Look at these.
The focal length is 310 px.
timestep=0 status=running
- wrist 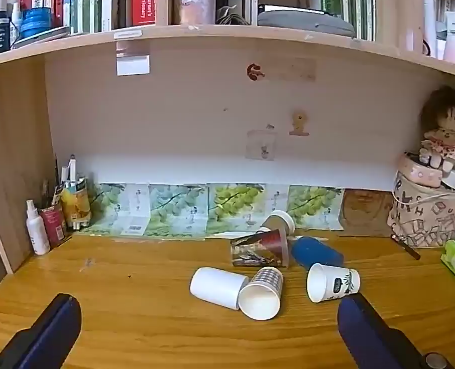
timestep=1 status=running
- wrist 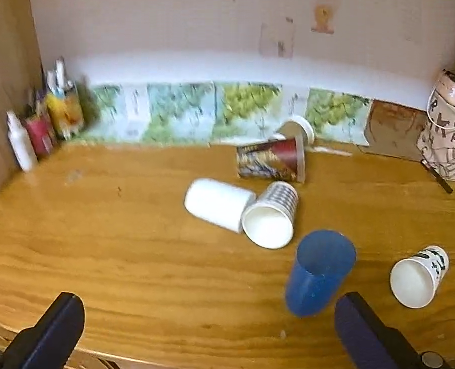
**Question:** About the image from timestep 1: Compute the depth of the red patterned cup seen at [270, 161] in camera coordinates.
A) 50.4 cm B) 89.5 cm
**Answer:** A

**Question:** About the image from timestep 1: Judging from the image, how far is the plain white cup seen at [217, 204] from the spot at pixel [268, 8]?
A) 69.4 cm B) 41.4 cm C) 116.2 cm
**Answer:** B

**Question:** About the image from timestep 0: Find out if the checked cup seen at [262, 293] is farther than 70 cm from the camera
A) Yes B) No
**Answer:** B

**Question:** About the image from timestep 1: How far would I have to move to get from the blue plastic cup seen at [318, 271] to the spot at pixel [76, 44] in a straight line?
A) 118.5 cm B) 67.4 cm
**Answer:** B

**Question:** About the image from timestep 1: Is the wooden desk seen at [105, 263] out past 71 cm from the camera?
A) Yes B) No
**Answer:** B

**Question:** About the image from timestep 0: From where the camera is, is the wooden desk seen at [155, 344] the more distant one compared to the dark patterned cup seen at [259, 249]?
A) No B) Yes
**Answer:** A

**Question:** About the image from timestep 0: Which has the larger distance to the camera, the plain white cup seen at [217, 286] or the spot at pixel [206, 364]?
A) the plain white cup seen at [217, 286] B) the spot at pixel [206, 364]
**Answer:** A

